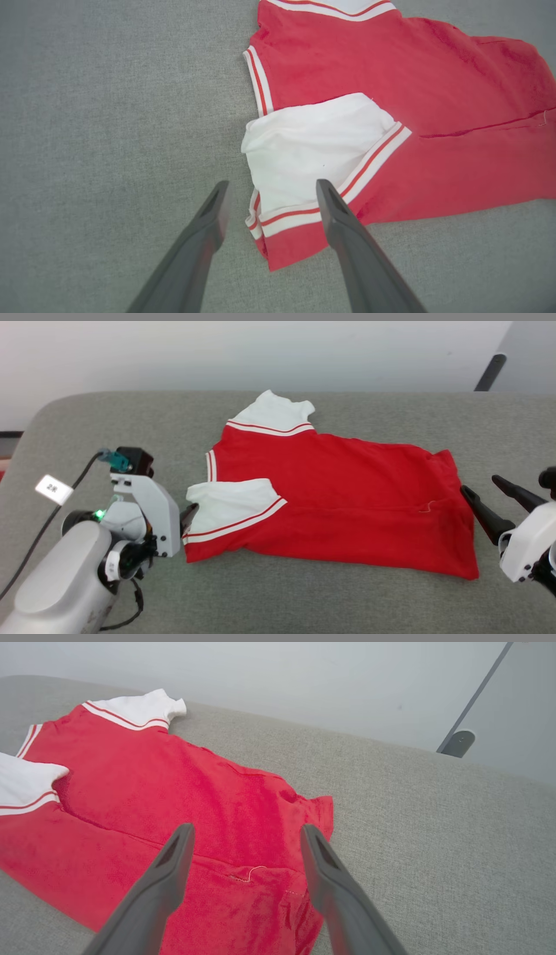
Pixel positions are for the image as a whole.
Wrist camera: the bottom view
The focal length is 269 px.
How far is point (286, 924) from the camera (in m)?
0.20
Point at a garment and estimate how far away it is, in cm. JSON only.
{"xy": [140, 790], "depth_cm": 30.5}
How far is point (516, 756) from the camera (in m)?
0.57
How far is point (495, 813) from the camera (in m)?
0.29
